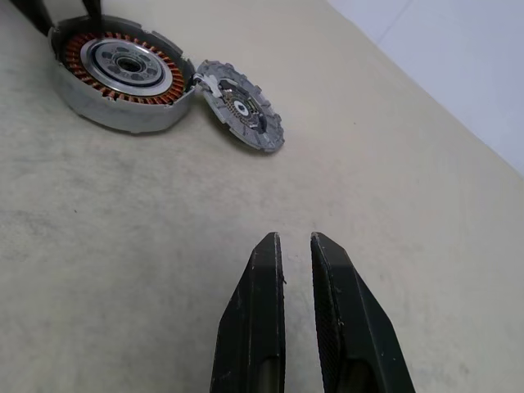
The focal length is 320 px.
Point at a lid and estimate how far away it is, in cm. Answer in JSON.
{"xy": [237, 101], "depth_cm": 24.4}
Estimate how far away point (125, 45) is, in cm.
21.1
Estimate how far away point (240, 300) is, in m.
0.07
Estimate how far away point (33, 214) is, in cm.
14.4
